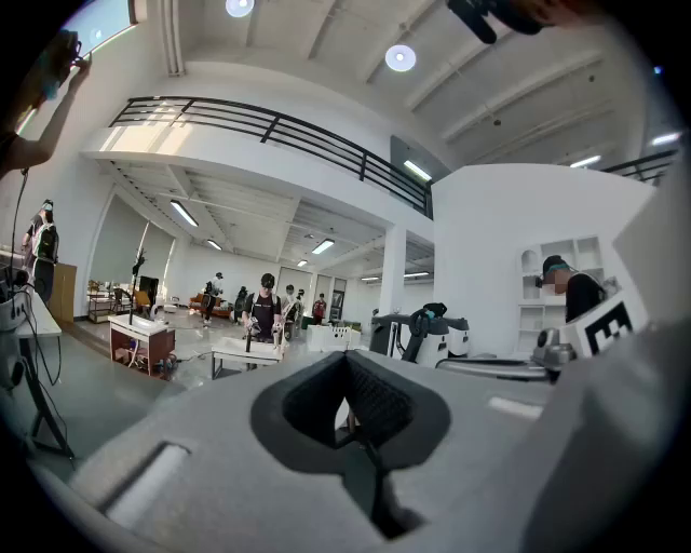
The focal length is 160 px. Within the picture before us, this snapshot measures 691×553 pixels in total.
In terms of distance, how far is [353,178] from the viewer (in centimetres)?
206.9

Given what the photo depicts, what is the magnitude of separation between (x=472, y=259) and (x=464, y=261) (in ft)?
0.416

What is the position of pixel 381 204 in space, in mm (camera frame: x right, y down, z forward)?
(522, -1033, 2244)

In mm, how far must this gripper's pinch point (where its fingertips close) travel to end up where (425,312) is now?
1002

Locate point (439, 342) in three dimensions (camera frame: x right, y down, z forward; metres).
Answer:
(0.790, 0.570, 1.203)

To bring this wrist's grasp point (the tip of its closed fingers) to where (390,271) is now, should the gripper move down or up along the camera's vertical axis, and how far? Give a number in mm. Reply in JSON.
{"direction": "up", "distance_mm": 104}

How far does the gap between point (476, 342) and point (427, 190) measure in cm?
307.5

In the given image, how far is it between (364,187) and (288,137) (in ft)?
4.410

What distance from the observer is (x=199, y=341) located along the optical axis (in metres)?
2.698

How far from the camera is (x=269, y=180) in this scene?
1.617 metres

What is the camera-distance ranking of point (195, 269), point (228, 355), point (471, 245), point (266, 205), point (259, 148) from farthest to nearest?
point (195, 269) > point (266, 205) > point (471, 245) > point (259, 148) > point (228, 355)

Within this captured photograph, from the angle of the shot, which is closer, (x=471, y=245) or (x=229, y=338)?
(x=229, y=338)

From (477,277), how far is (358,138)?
3170 millimetres

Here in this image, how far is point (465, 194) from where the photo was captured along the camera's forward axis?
92.88 inches

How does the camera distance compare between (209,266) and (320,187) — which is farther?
(209,266)

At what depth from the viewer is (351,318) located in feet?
18.347

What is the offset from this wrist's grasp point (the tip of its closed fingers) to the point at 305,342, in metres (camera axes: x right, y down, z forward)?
(-1.226, 1.968, 4.470)

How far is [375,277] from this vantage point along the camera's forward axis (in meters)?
5.547

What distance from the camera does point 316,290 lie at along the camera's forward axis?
551.9 centimetres

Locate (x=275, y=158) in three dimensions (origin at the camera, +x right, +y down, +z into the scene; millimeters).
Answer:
(-824, -1379, 1592)

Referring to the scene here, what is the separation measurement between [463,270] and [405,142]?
10.764 ft

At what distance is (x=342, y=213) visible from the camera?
106.46 inches

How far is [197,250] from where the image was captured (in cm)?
446.4

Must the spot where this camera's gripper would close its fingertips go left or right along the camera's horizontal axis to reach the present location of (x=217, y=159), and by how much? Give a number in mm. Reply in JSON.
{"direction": "left", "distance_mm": 1412}

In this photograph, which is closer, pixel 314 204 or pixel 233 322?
pixel 314 204

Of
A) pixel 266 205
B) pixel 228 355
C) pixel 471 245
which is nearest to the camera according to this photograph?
pixel 228 355

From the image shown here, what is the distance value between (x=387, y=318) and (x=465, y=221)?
2.248 meters
